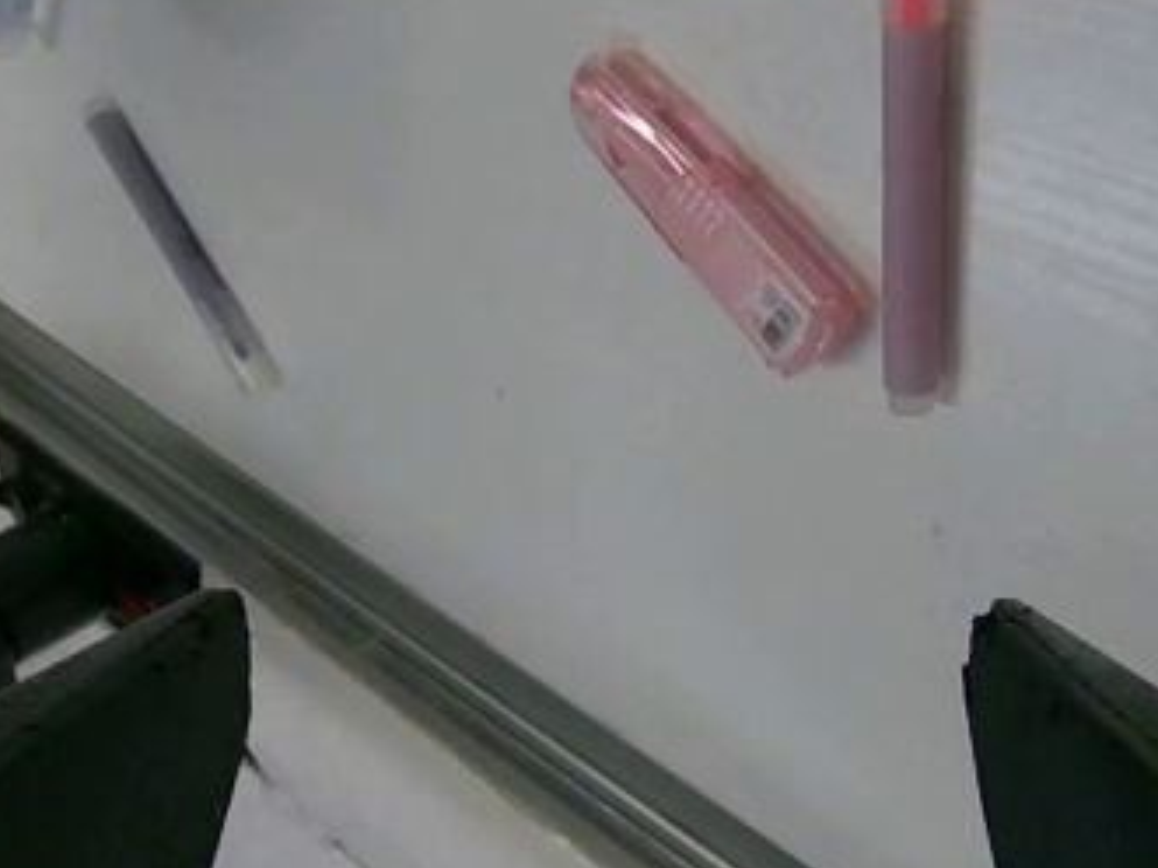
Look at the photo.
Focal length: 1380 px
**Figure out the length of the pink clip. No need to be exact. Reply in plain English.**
I make the pink clip about 86 millimeters.

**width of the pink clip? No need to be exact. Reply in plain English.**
It's about 26 millimeters across.

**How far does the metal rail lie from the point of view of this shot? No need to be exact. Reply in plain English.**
Close to 494 millimeters.

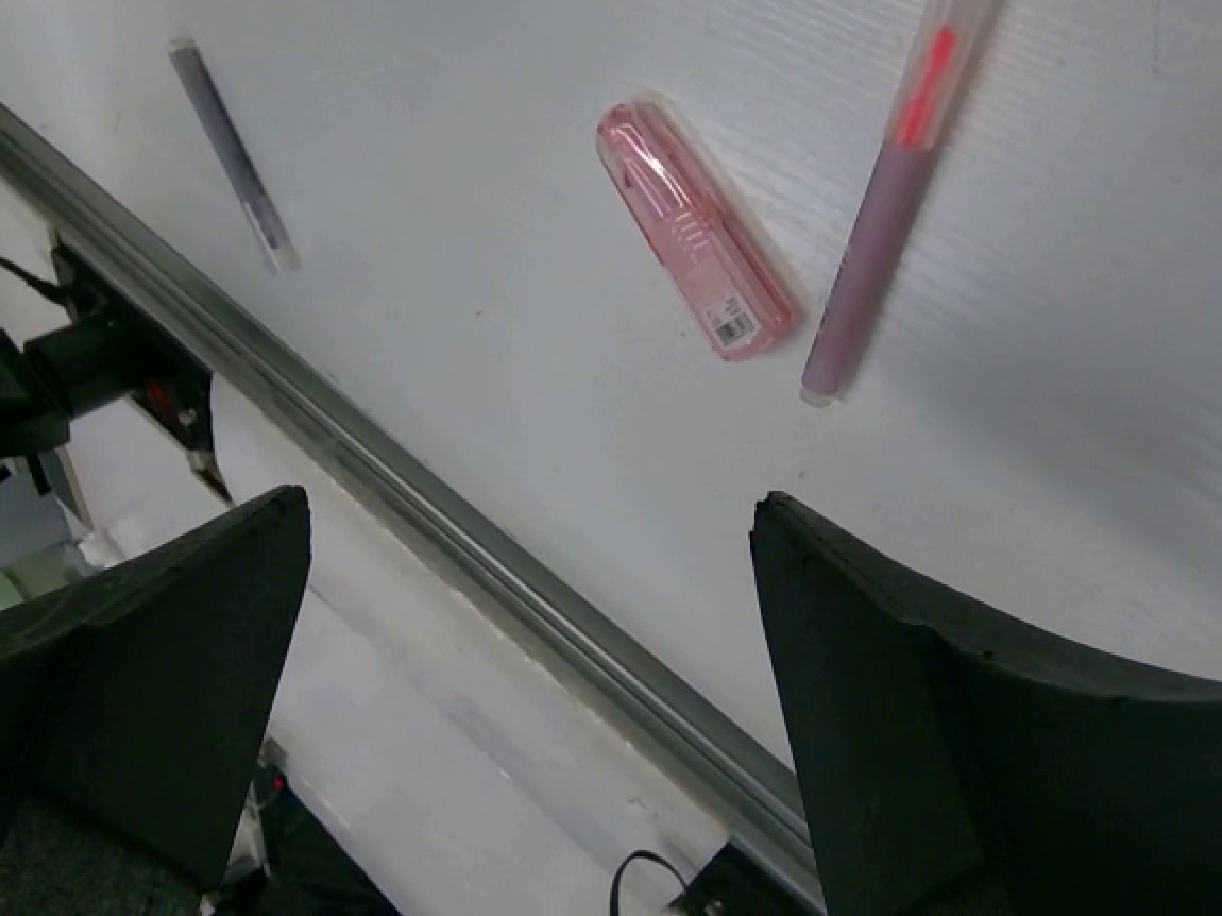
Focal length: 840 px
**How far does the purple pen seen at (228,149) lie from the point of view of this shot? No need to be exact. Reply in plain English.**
Close to 403 millimeters.

